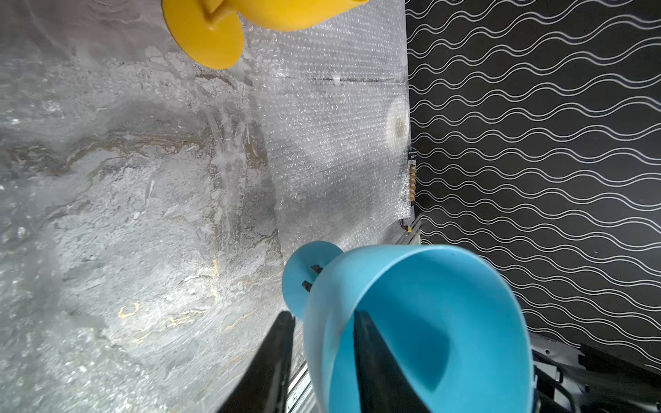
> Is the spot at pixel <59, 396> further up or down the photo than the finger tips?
In the photo, the spot at pixel <59, 396> appears further down.
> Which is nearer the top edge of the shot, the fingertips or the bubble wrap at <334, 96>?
The bubble wrap at <334, 96> is nearer the top of the shot than the fingertips.
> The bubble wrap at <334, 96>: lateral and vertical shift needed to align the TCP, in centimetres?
Slide 1.2 centimeters right and 5.6 centimeters up.
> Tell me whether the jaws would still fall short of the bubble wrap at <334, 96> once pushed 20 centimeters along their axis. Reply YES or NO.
YES
